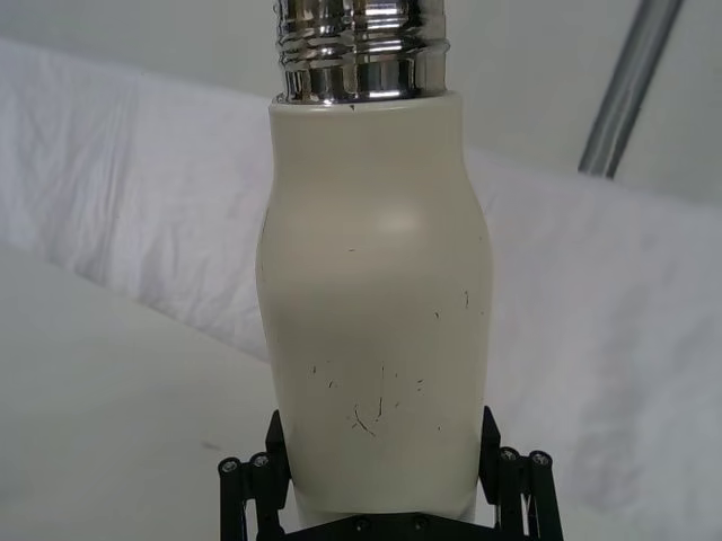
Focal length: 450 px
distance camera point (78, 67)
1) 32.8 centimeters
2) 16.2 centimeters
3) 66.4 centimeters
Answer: 3
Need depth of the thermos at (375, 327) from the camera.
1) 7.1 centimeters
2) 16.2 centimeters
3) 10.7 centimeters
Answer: 3
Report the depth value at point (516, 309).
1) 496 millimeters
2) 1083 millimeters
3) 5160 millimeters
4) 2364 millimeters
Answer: 1
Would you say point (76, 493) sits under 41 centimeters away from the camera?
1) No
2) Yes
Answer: 2
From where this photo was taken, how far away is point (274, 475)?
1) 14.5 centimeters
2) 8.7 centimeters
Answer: 1
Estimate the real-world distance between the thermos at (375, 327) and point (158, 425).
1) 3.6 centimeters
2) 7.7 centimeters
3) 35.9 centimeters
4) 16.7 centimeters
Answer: 3
